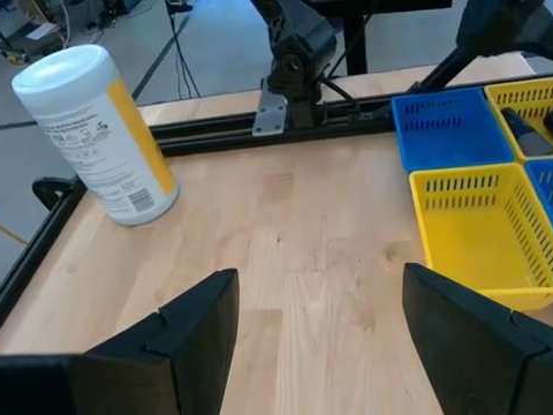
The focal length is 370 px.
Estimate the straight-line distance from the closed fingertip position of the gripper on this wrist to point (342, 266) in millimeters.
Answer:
305

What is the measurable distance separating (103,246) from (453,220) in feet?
1.460

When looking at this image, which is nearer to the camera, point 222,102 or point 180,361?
point 180,361

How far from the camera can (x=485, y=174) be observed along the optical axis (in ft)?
1.270

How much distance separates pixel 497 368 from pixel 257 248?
390mm

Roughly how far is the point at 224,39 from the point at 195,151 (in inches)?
112.24

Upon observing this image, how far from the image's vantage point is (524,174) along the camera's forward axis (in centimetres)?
36.2

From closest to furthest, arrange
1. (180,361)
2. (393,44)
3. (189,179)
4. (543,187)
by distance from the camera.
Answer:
(180,361), (543,187), (189,179), (393,44)

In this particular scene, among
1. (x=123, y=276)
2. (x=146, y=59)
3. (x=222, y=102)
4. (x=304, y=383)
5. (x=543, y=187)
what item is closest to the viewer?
(x=304, y=383)

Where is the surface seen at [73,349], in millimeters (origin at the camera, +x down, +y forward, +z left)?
(154, 404, 220)

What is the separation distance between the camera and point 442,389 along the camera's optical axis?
0.082 metres

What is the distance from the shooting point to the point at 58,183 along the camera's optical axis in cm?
58.1

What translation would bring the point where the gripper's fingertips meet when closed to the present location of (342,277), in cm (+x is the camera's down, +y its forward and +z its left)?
(5.4, 28.6, -5.8)

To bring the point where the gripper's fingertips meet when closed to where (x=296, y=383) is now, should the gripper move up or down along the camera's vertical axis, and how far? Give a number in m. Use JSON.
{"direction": "down", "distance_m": 0.137}

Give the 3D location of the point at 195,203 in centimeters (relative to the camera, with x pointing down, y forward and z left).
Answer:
(-0.6, 52.7, 11.4)

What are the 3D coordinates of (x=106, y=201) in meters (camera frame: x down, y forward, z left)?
(-0.008, 0.488, 0.221)

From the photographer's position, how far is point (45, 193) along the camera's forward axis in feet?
1.953

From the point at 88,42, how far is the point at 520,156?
169.53 inches

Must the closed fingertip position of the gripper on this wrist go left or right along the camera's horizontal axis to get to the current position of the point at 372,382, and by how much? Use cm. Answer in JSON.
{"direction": "right", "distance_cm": 7.1}

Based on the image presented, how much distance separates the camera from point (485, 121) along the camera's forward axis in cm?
45.0

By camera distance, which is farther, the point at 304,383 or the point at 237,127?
the point at 237,127

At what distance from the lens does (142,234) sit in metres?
0.507

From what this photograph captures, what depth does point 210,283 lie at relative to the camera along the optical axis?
9.2 cm

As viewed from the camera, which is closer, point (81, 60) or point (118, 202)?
point (81, 60)

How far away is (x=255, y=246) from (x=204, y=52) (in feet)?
9.662

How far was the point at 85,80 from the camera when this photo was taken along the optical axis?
389mm

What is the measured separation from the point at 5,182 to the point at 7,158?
0.298 metres
